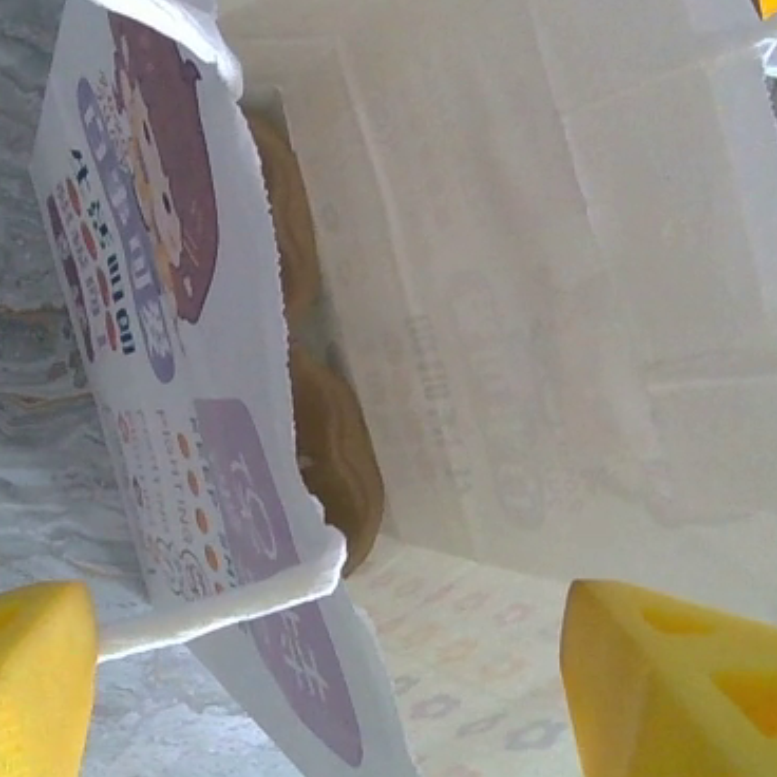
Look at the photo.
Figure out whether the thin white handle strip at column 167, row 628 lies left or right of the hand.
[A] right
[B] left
B
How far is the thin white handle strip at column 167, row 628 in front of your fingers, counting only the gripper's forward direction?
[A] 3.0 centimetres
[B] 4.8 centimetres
A
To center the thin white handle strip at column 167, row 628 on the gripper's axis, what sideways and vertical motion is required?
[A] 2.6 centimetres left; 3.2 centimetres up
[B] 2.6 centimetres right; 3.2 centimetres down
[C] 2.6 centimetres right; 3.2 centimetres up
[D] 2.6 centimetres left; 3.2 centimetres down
D
